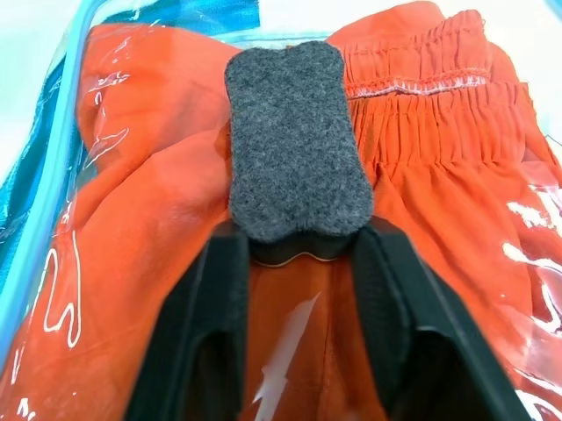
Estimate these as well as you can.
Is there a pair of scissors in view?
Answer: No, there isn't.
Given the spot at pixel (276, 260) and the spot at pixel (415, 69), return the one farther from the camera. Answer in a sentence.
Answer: It's the spot at pixel (415, 69).
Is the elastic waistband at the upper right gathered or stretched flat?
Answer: Gathered.
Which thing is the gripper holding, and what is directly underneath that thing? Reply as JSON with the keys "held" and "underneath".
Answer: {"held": "grey felt block", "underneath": "clear plastic bag with orange fabric in it"}
